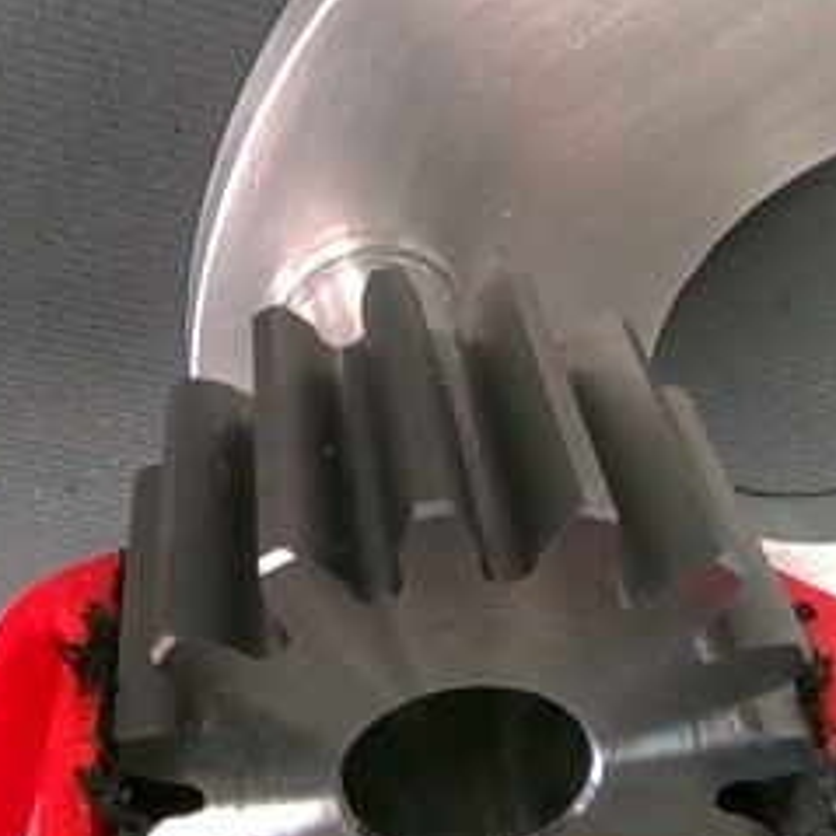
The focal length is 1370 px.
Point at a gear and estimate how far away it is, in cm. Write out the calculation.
Location: (463, 631)
Edge pixels: (127, 605), (804, 654)
Size in pixels = sqrt((804 - 127)**2 + (654 - 605)**2) = 679 px
True size ~ 3.9 cm
Distance = focal length * true size / size in pixels = 1370 * 3.9 / 679 = 7.9 cm
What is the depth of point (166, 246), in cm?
12.2
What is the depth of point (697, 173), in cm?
11.8
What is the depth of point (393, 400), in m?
0.079
